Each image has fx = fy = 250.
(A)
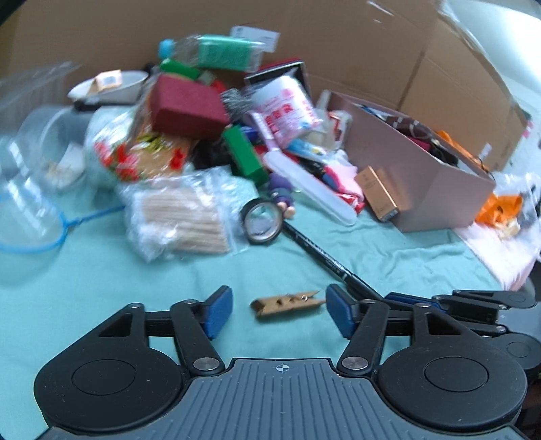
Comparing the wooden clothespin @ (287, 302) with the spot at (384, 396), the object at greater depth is the wooden clothespin @ (287, 302).
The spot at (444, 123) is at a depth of 23.9 inches.
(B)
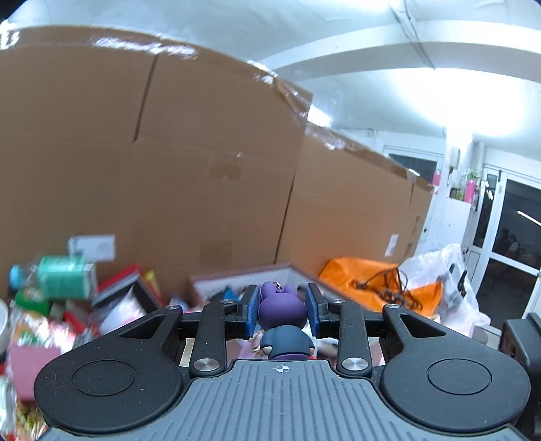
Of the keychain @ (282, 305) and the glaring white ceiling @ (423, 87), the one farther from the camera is the glaring white ceiling.
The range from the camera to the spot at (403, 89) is 68.0 inches.
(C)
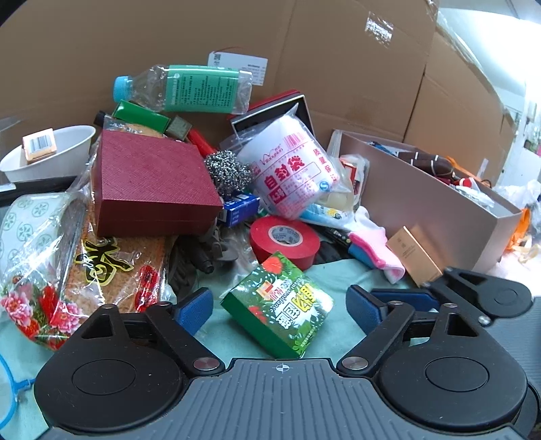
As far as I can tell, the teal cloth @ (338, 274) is 10.1 inches from the camera.
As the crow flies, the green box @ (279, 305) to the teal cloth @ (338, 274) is 4.8 inches.
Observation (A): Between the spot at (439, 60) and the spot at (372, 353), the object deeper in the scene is the spot at (439, 60).
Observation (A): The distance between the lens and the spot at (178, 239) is 7.3 inches.
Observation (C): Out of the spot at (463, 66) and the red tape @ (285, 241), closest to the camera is the red tape @ (285, 241).
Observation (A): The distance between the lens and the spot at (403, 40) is 15.8 inches.
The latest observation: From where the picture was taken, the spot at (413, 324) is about 3.2 inches away.
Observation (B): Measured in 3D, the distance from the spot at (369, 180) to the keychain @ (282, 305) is 27.5 inches.
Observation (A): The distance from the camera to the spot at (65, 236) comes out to 6.6 inches.
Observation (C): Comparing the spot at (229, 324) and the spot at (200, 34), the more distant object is the spot at (200, 34).
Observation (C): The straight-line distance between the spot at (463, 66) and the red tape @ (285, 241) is 27.7 inches.
